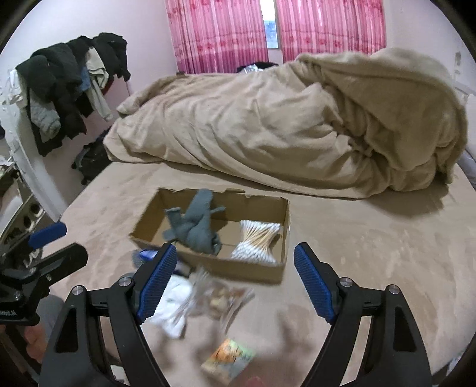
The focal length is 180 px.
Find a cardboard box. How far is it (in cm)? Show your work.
Location: (280, 208)
Edges: (226, 277), (241, 190)
Size in pixels = √((241 − 226)² + (277 − 190)²) = 88 px
Physical size ≈ 14.4 cm
Distance from the camera = focal length × physical size / size in pixels = 180 × 14.4 / 88 = 29.5 cm
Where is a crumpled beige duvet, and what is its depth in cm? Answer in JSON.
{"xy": [297, 119], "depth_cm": 32.3}
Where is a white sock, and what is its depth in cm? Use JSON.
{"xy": [172, 307], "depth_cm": 21.0}
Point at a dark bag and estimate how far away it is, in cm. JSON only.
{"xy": [92, 161], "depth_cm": 107.7}
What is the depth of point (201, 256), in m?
0.230
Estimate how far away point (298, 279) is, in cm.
25.4
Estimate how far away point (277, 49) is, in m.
1.883
